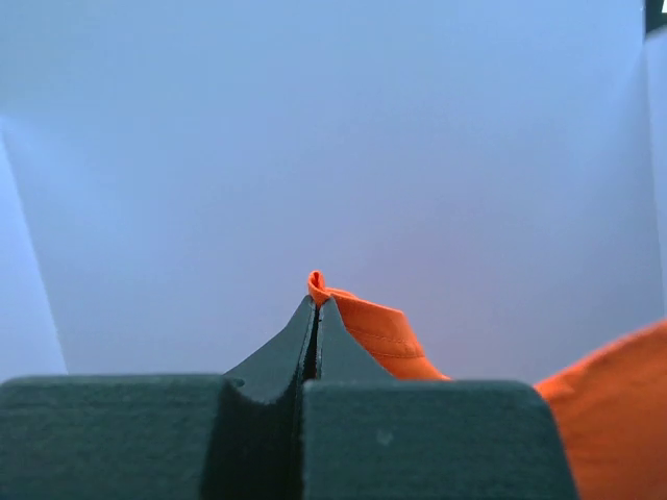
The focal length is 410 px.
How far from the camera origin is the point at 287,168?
71.5 cm

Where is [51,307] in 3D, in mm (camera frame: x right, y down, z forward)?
(-471, 87, 667)

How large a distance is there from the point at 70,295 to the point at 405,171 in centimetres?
61.9

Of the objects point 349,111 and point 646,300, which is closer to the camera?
point 349,111

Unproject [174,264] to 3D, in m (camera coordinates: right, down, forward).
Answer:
(-0.276, 0.015, 0.696)

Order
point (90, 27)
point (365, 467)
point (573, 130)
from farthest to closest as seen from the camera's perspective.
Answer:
point (573, 130) → point (90, 27) → point (365, 467)

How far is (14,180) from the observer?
0.635 m

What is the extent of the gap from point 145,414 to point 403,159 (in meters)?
0.763

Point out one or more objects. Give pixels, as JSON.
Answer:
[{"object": "hem", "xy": [381, 331]}]

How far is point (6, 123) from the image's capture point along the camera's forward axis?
24.52 inches

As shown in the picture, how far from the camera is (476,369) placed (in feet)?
2.753

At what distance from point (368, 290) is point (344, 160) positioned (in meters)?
0.243

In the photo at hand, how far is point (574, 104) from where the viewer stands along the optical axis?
81.7cm

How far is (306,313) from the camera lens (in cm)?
12.6

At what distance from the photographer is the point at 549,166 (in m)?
0.823

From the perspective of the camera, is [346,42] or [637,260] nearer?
[346,42]

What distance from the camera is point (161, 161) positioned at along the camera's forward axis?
672mm

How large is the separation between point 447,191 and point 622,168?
405 millimetres
